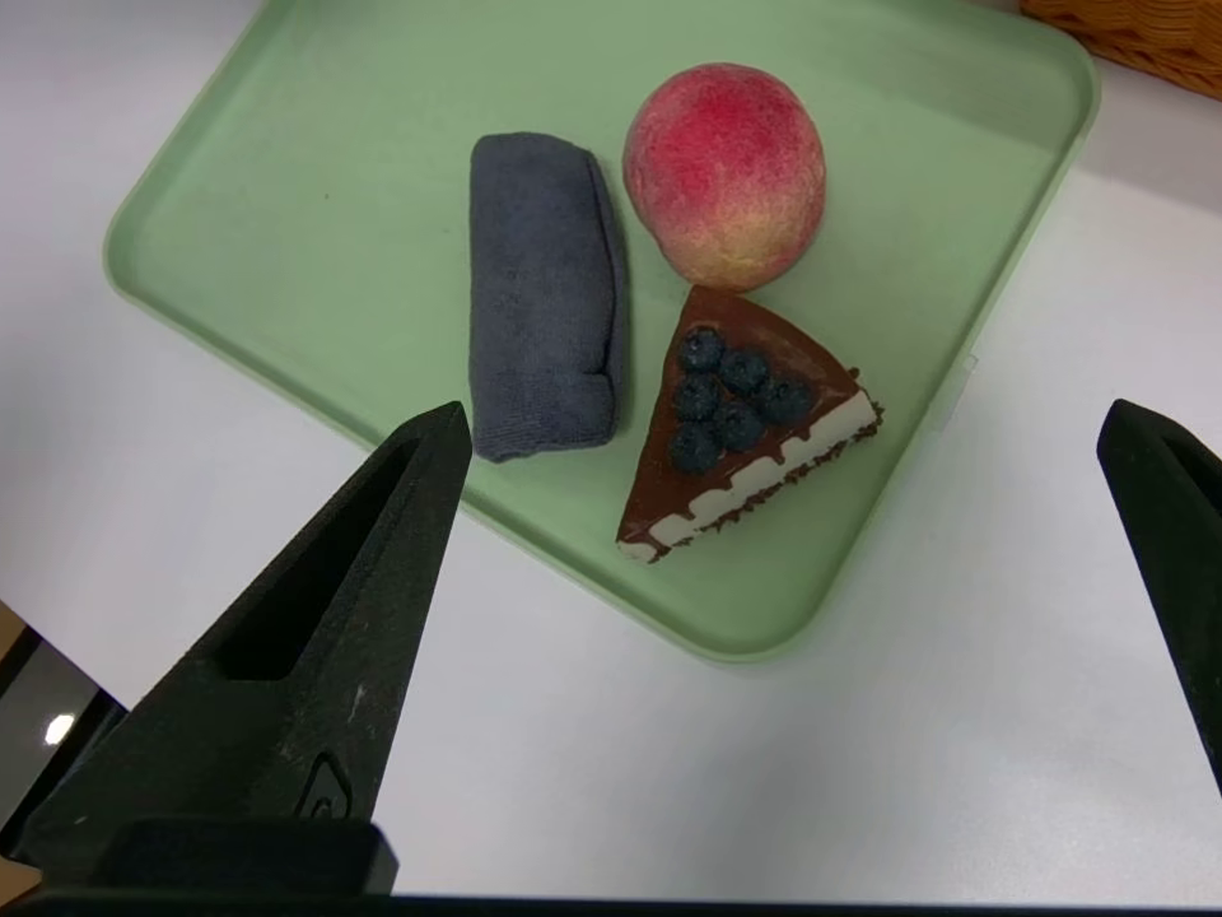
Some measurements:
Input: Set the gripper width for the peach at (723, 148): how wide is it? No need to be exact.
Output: 6 centimetres
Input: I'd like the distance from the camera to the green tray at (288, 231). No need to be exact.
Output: 38 centimetres
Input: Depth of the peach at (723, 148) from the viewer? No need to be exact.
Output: 26 centimetres
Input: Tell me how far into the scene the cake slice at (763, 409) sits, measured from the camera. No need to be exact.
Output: 26 centimetres
